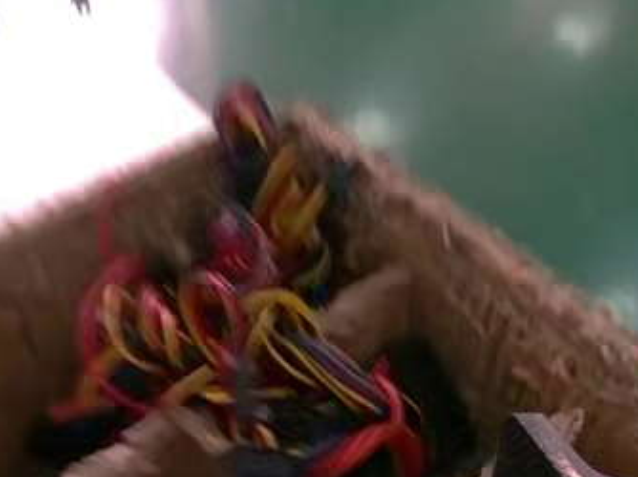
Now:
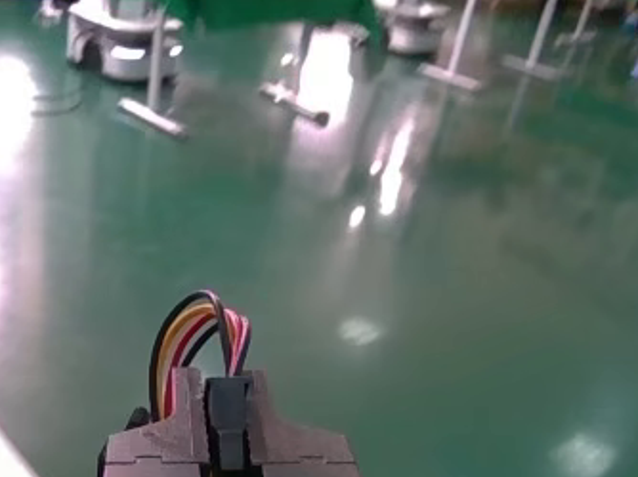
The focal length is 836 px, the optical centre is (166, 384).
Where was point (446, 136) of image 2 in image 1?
out of view
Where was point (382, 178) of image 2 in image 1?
out of view
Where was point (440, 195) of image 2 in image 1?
out of view
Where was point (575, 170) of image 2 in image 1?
out of view
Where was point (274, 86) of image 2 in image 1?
out of view
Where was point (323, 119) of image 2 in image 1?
out of view
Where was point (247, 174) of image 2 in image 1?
out of view
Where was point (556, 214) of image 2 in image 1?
out of view
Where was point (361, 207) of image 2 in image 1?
out of view
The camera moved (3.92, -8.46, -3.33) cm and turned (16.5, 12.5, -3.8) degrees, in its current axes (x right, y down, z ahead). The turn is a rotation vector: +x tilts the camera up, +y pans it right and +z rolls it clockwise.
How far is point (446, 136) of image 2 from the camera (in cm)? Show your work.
Same point in image 1: out of view, so can't triangulate
Depth ≈ 433.2 cm
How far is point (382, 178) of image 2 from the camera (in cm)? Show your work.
Same point in image 1: out of view, so can't triangulate
Depth ≈ 365.4 cm
